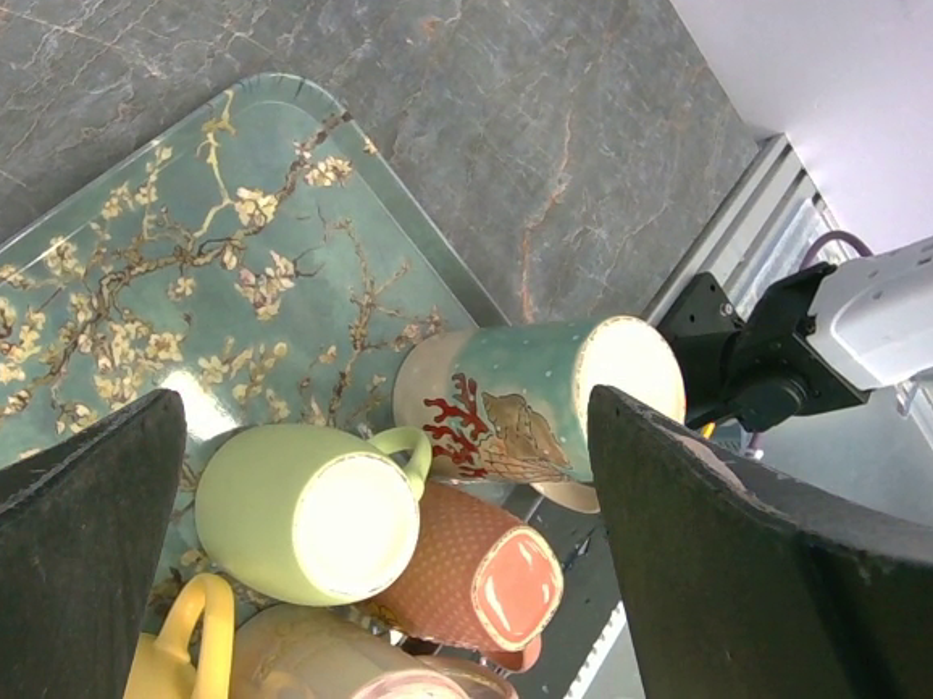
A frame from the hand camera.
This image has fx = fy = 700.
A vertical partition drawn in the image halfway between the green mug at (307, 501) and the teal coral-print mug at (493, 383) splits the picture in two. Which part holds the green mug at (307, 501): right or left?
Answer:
left
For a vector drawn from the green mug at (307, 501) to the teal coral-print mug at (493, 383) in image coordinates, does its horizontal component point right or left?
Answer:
right
